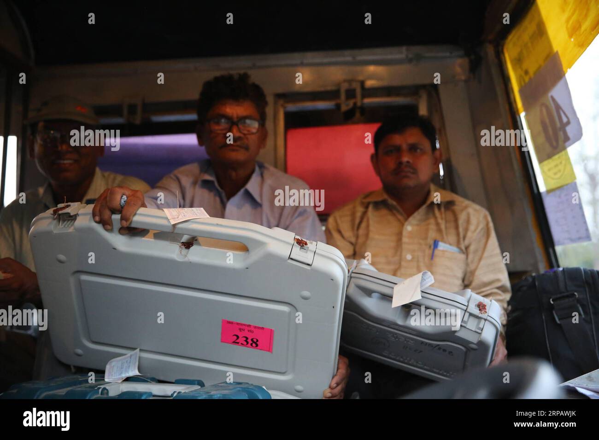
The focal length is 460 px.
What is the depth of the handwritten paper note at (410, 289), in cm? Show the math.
Endpoints: (392, 298), (434, 279)
Actual size ≈ 16.3 cm
Size in pixels = √((434 − 392)² + (298 − 279)²) = 46 px
Distance from the camera = focal length × actual size / size in pixels = 460 × 16.3 / 46 = 163.0 cm
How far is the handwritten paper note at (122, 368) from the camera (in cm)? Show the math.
Endpoints: (104, 380), (139, 349)
Actual size ≈ 15.6 cm
Size in pixels = √((139 − 104)² + (380 − 349)²) = 47 px
Distance from the camera = focal length × actual size / size in pixels = 460 × 15.6 / 47 = 152.7 cm
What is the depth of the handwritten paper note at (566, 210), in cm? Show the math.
Endpoints: (558, 188), (574, 243)
Actual size ≈ 34.8 cm
Size in pixels = √((574 − 558)² + (243 − 188)²) = 57 px
Distance from the camera = focal length × actual size / size in pixels = 460 × 34.8 / 57 = 280.8 cm
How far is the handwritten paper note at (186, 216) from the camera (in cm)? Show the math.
Endpoints: (166, 217), (209, 215)
Actual size ≈ 13.1 cm
Size in pixels = √((209 − 166)² + (217 − 215)²) = 43 px
Distance from the camera = focal length × actual size / size in pixels = 460 × 13.1 / 43 = 140.1 cm
